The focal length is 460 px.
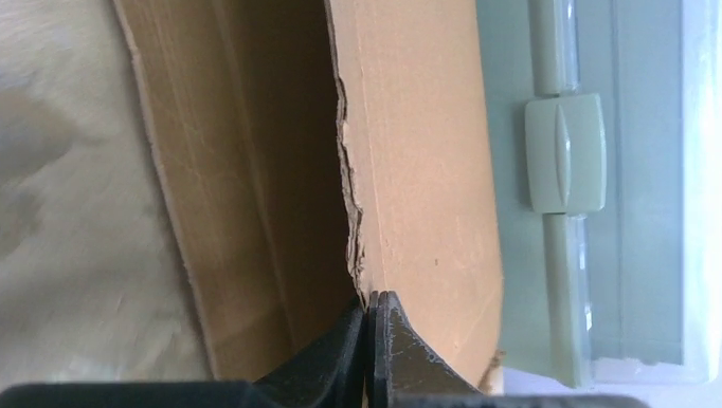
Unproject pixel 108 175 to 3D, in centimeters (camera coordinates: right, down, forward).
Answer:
(-8.5, -0.9, 16.2)

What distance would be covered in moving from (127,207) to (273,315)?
0.08 m

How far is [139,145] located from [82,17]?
0.143 feet

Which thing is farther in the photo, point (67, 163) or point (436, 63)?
point (436, 63)

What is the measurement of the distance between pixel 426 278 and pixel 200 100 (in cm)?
12.0

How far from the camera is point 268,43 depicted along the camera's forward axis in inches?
7.96

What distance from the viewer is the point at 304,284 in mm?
216

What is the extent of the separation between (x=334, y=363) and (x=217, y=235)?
11.4 centimetres

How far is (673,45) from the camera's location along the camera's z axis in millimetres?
315

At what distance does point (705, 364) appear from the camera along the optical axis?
1.120 ft

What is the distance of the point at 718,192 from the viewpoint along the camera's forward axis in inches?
12.96

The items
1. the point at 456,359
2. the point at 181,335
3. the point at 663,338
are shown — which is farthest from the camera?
the point at 663,338

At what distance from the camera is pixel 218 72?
0.19m

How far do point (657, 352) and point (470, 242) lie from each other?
22.8cm

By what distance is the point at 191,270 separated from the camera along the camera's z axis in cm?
18.2

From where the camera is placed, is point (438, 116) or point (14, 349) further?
point (438, 116)

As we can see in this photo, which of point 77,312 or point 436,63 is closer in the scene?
point 77,312

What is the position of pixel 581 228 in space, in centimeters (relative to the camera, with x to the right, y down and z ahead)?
(18.1, 2.0, 35.7)

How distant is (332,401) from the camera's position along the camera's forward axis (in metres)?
0.07

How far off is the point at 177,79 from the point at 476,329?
0.21 m

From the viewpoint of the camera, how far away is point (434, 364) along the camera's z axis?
8.7cm

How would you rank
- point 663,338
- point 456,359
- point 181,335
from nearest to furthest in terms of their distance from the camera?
point 181,335, point 456,359, point 663,338

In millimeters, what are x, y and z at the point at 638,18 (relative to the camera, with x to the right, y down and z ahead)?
(205, -138, 323)
